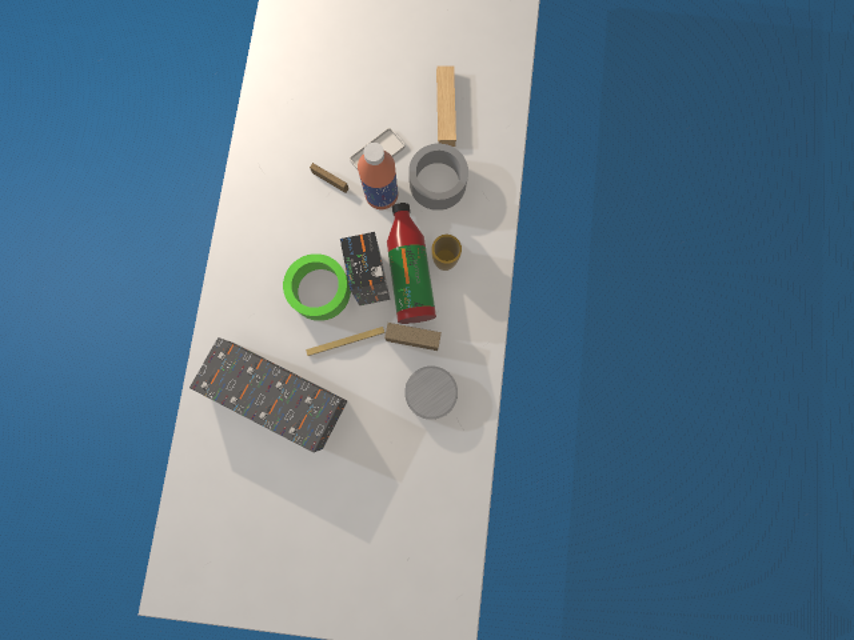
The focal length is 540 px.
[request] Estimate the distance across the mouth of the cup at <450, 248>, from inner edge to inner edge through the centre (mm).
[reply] 41 mm
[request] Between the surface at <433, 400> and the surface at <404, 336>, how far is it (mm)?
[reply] 111 mm
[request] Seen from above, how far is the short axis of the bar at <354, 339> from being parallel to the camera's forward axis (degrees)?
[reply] 17 degrees
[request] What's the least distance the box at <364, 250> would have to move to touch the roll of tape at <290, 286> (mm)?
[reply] 9 mm
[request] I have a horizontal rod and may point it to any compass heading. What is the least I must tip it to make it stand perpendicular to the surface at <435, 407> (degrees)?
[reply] 89 degrees
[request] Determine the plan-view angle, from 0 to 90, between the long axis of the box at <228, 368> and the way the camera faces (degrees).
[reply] 66 degrees
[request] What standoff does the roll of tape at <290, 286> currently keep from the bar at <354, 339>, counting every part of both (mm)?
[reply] 40 mm
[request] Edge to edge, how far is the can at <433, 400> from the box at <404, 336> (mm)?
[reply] 28 mm
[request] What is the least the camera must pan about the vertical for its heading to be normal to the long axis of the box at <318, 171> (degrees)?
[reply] 32 degrees
